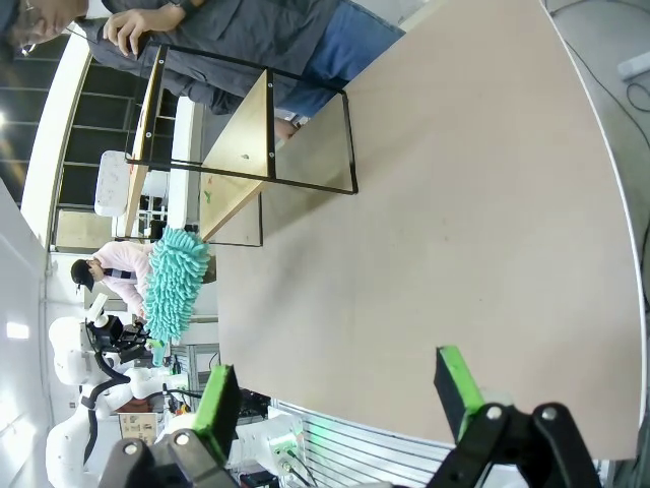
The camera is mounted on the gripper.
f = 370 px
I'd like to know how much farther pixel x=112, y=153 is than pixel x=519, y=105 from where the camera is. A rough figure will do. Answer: 311 mm
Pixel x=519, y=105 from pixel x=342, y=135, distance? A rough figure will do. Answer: 349 mm
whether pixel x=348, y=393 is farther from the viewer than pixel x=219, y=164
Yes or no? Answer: no
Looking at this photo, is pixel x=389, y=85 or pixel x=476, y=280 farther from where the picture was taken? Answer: pixel x=389, y=85
